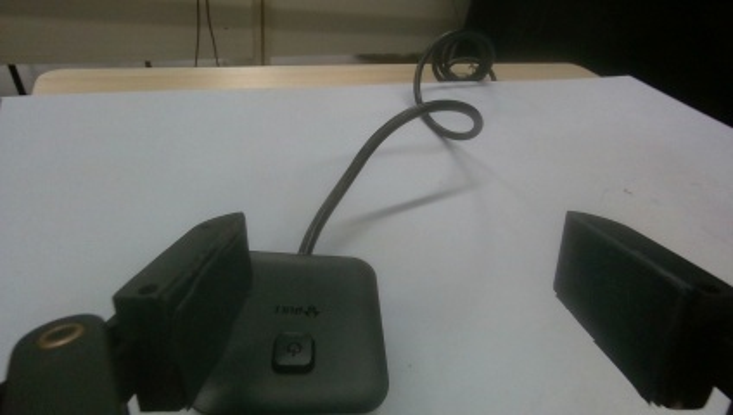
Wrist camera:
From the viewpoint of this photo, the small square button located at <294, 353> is 0.12 meters away.
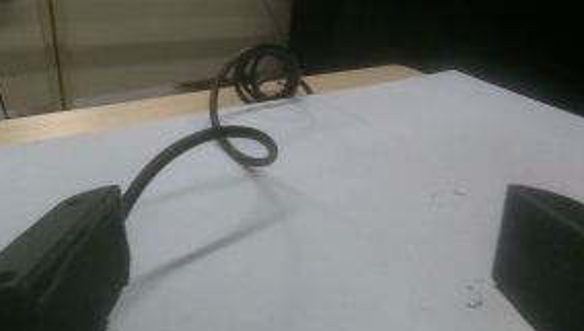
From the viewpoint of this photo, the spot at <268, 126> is 0.44 meters away.
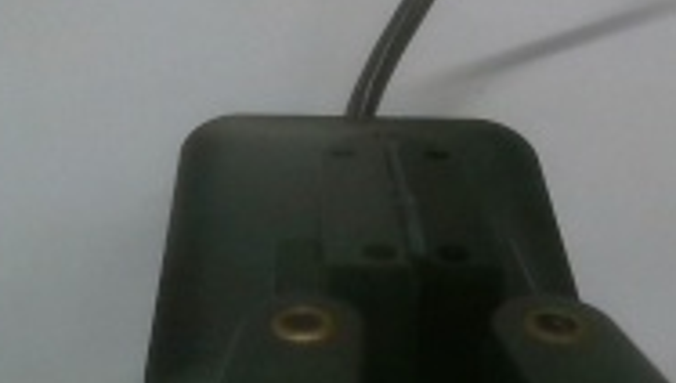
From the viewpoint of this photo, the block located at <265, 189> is 0.11 meters away.
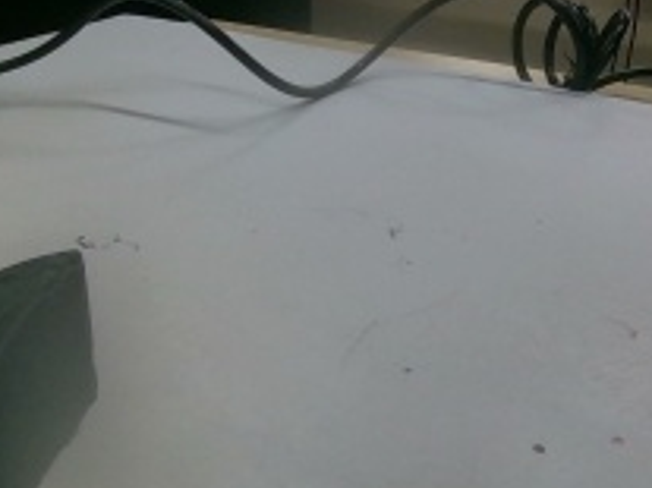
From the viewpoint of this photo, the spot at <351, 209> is 0.31 meters away.
